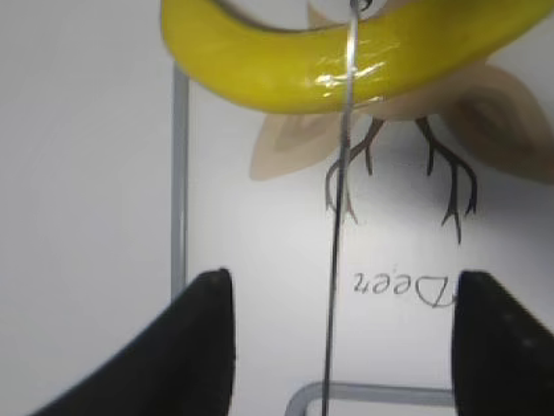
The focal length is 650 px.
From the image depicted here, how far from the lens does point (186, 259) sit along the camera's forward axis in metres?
0.320

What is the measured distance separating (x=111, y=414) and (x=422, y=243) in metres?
0.229

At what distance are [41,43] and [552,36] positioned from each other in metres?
0.245

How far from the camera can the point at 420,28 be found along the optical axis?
0.248m

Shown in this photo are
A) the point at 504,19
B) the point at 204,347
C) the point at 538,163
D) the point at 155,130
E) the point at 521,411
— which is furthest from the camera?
the point at 155,130

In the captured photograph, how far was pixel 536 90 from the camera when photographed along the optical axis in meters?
0.271

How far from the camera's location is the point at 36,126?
1.110ft

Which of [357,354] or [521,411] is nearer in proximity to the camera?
[521,411]

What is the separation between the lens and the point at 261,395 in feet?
1.044

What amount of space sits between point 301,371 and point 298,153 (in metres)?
0.102

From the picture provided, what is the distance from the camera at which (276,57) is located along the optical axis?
26.3 cm

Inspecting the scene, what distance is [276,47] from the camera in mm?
264

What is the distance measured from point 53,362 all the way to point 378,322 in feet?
0.551

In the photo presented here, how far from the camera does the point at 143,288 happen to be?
33.4 centimetres

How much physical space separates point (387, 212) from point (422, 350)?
6.4cm

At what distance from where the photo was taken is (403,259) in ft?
0.964

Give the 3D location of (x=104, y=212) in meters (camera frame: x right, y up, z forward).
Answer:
(-0.086, -0.002, 0.334)

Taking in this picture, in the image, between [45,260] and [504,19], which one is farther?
[45,260]

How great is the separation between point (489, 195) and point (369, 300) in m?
0.072

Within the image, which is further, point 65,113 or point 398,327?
point 65,113

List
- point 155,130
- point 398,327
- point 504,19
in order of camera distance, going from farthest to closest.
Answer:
point 155,130 > point 398,327 > point 504,19

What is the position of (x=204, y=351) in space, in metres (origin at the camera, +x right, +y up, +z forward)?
(-0.011, -0.022, 0.102)

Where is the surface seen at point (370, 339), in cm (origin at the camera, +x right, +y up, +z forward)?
(4.3, -6.0, 30.2)
